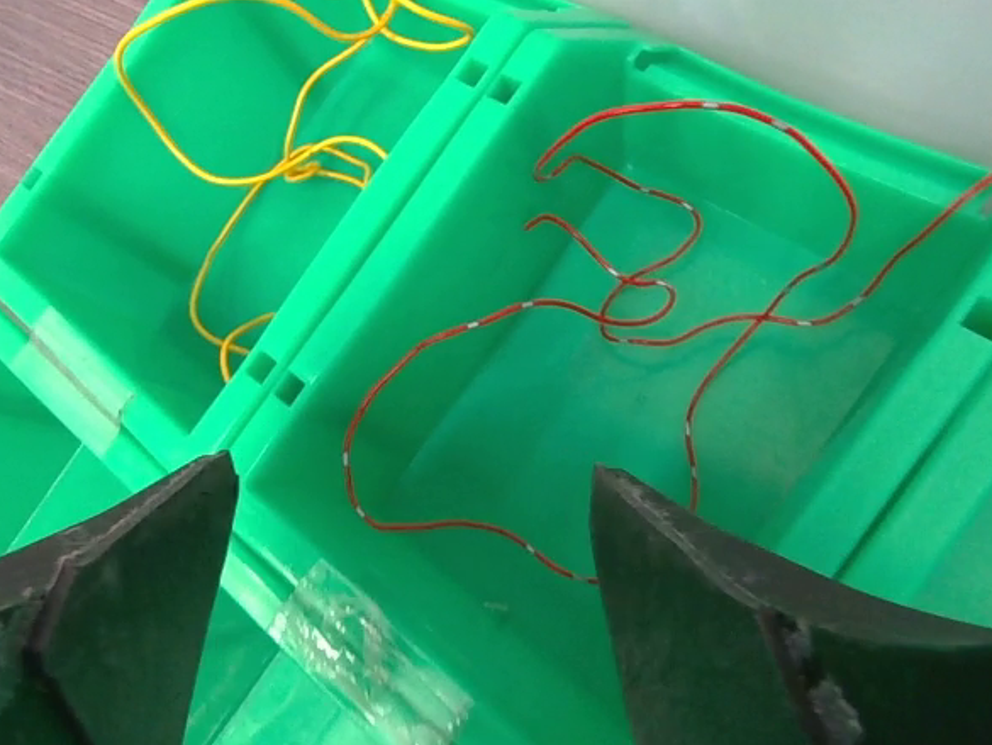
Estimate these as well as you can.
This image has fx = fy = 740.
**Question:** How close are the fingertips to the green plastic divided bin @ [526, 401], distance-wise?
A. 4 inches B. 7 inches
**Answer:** A

